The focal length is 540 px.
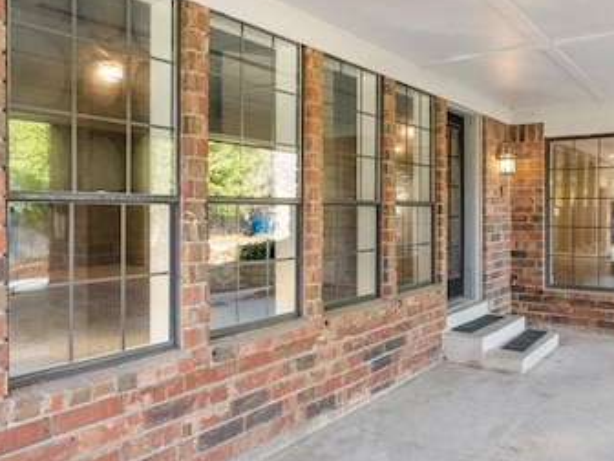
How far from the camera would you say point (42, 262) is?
2.61 meters

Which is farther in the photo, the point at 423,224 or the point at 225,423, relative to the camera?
the point at 423,224

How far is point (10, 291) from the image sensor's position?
2.43 m

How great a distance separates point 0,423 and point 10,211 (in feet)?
2.71

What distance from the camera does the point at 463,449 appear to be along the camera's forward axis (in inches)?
127

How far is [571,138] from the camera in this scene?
19.9 feet

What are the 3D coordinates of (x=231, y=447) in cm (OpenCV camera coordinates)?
(-39, 118, 311)

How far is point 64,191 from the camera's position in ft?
8.46

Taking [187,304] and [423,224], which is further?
[423,224]

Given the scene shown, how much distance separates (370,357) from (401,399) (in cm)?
41

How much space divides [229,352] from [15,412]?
104 centimetres

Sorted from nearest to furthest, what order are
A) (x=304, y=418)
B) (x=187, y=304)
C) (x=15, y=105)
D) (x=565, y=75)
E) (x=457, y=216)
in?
(x=15, y=105) < (x=187, y=304) < (x=304, y=418) < (x=565, y=75) < (x=457, y=216)

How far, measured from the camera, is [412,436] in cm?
345

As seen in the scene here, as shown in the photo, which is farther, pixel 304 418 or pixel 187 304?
pixel 304 418

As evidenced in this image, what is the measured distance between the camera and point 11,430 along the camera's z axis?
7.61 feet

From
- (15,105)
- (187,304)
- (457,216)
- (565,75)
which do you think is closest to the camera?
(15,105)

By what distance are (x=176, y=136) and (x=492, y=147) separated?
4279mm

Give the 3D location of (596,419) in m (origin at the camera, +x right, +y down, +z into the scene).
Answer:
(2.01, 1.32, 3.51)

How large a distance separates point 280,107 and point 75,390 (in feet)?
6.45

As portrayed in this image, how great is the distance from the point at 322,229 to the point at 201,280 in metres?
1.07

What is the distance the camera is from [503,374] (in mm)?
4591

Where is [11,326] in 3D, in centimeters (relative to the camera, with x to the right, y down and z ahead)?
(-123, 41, 259)

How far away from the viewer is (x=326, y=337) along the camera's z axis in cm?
373
